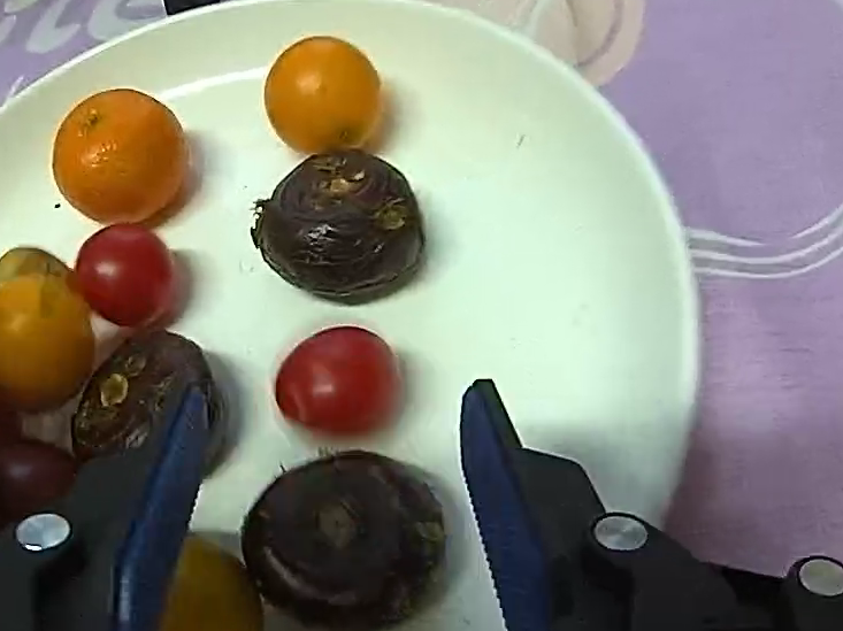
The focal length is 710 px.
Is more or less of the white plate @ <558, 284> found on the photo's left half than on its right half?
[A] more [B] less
B

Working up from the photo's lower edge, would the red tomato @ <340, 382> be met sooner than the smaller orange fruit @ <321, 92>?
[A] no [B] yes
B

